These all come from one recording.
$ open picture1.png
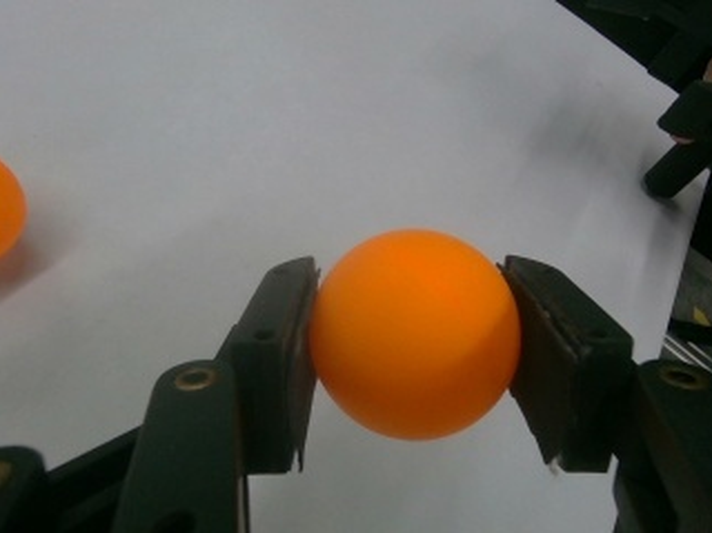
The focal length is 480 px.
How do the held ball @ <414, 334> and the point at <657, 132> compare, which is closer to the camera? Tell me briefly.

That's the held ball @ <414, 334>.

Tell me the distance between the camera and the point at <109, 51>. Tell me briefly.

Its depth is about 22.5 centimeters.

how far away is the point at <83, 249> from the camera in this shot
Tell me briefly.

I'd estimate 17.3 centimeters.

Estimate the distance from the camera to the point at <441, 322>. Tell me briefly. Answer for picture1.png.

Around 7.1 centimeters.

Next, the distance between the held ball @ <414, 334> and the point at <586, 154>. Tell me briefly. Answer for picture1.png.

Around 30.3 centimeters, point to point.

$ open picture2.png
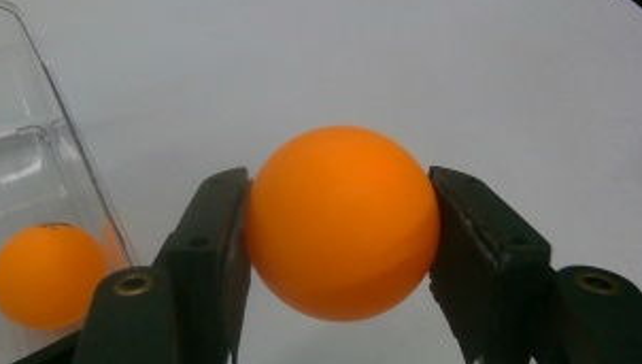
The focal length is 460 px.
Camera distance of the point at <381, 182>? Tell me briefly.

7.7 centimeters or so.

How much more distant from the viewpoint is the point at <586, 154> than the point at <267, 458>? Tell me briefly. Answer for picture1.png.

24.5 centimeters behind.

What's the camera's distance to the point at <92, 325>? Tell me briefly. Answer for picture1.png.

Roughly 16.1 centimeters from the viewpoint.

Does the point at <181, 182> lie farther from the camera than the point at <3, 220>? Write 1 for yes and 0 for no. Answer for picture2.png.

1

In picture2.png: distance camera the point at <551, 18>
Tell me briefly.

Depth: 44.0 centimeters.

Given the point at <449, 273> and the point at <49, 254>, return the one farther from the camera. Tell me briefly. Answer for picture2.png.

The point at <49, 254> sits farther back.

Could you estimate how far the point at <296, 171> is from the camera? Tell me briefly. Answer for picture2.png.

That's 8.4 centimeters.

